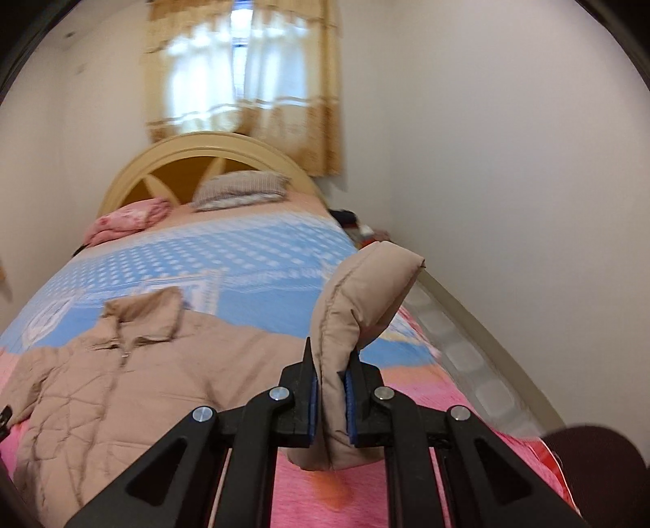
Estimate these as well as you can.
Depth of the surface at x=162, y=206 from the viewer? No need to be exact. Use a full sentence.
The surface at x=162, y=206 sits 1.3 metres from the camera.
In terms of depth, which comes first from the camera: the surface at x=271, y=217 or the surface at x=372, y=217? Use a full sentence.
When the surface at x=271, y=217 and the surface at x=372, y=217 are compared by distance to the camera, the closer is the surface at x=271, y=217.
Estimate depth: the surface at x=220, y=226. No need to be exact. Use a full sentence.
Looking through the camera, the surface at x=220, y=226 is about 1.0 metres away.
What distance separates the surface at x=368, y=136 from the camera? No need to be exact. Use a full sentence.
The surface at x=368, y=136 sits 1.7 metres from the camera.
Who's closer to the camera, the surface at x=501, y=134 or the surface at x=226, y=76? Use a full sentence.
Of the two, the surface at x=501, y=134 and the surface at x=226, y=76, the one nearest the camera is the surface at x=501, y=134.
